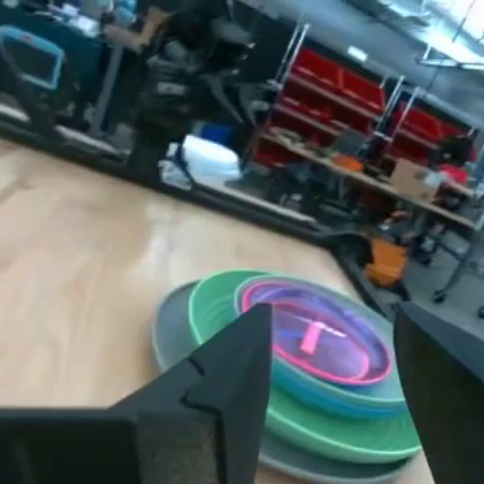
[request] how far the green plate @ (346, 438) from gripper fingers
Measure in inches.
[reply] Approximately 9.4 in.
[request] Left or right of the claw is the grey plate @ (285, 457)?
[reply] Hmm, left.
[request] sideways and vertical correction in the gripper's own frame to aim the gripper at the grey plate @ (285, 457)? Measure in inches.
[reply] Go 0.5 in to the left and 7.0 in down.
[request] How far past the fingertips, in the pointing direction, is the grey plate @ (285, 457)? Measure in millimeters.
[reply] It's 125 mm.
